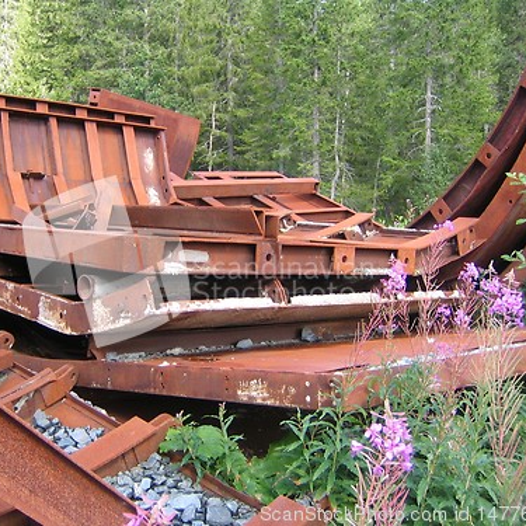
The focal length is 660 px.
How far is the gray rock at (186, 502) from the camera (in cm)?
261.7
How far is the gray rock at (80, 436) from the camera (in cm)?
317.1
